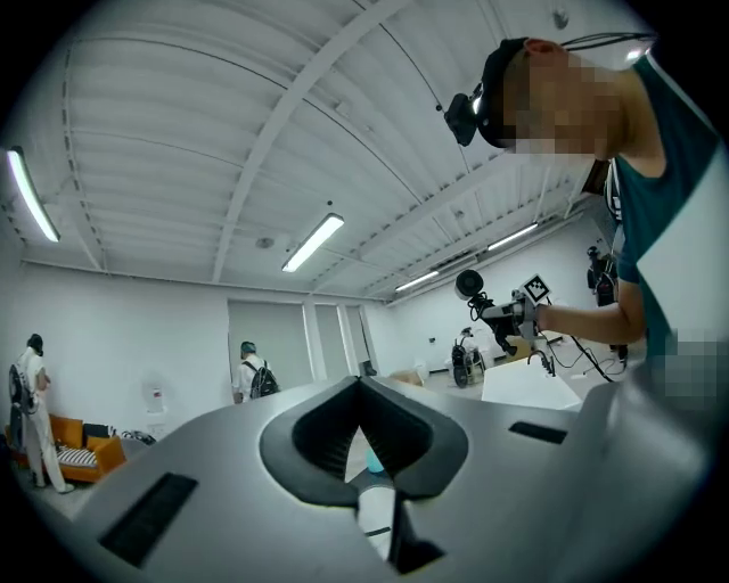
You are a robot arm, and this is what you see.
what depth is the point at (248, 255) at 2.306 metres
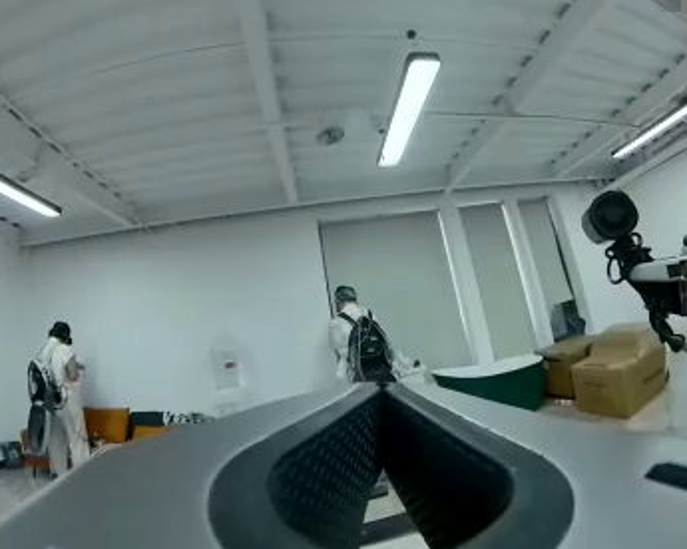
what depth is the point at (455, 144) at 2.898 metres
